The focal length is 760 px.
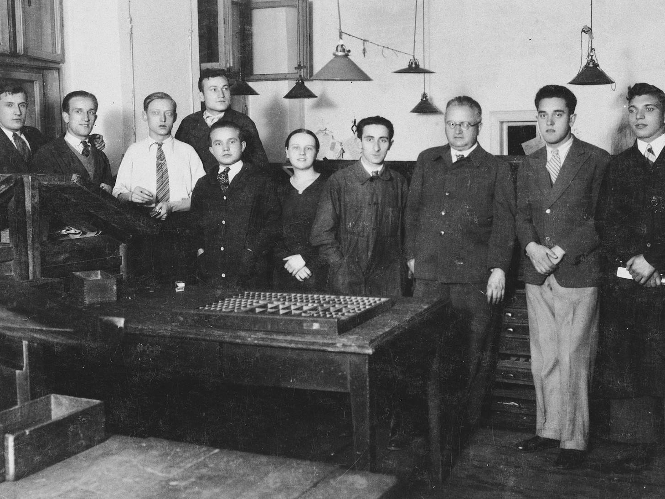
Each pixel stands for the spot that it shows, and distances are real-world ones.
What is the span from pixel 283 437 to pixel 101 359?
1.29 m

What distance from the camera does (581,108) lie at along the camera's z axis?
339 inches

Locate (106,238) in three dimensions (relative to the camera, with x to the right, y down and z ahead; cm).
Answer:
(-98, -5, 333)

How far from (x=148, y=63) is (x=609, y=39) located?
5.13 meters

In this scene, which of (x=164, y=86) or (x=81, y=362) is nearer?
(x=81, y=362)

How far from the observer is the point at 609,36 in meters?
8.36

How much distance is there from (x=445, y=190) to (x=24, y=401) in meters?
2.14

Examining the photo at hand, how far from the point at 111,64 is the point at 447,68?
15.4ft

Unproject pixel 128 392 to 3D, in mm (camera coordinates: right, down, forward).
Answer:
(-899, 633, 3369)

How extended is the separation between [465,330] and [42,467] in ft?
8.00

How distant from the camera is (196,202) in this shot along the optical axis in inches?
160

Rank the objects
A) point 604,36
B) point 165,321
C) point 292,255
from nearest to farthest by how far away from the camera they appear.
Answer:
point 165,321 → point 292,255 → point 604,36

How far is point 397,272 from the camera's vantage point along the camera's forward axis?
398 centimetres

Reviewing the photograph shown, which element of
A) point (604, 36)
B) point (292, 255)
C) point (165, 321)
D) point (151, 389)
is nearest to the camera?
point (165, 321)

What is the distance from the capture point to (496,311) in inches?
152

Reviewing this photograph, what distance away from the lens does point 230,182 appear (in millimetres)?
3993

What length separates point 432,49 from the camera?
9306 mm

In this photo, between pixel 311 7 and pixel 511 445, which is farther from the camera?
pixel 311 7

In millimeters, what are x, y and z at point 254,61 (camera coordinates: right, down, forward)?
(-990, -2389, 9677)

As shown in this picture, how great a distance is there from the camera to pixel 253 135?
4909 millimetres

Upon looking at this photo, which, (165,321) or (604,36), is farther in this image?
(604,36)

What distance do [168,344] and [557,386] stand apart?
186 centimetres

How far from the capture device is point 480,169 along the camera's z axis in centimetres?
374
